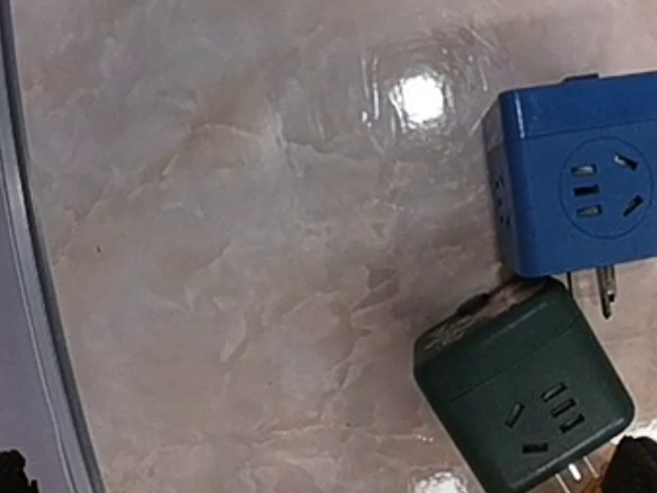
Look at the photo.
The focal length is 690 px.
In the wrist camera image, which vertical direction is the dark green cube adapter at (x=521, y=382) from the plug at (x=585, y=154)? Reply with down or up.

down

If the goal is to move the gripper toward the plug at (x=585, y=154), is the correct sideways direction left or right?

right

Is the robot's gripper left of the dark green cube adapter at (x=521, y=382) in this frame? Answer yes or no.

Yes.

